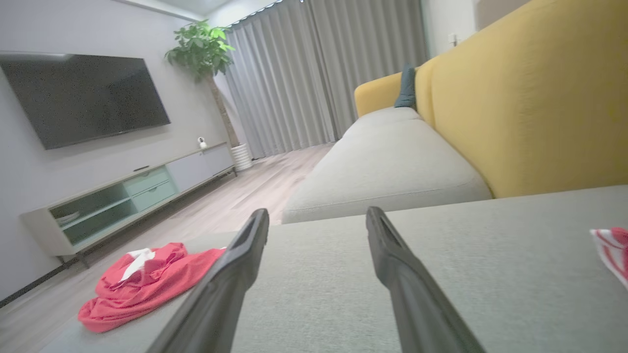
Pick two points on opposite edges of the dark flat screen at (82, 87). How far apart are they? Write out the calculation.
Physical size ~ 75.7 cm
Edge pixels: (76, 55), (94, 139)
Size in the image = sqrt((94 - 76)**2 + (139 - 55)**2) = 86 px
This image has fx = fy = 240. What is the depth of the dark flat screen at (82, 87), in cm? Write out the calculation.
Depth = focal length * physical size / size in the image = 240 * 75.7 / 86 = 211.3 cm
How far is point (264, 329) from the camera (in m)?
0.262
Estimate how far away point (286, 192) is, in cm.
201.4
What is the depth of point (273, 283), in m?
0.330
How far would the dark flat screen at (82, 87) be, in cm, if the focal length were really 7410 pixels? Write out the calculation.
Depth = focal length * physical size / size in the image = 7410 * 75.7 / 86 = 6522.5 cm
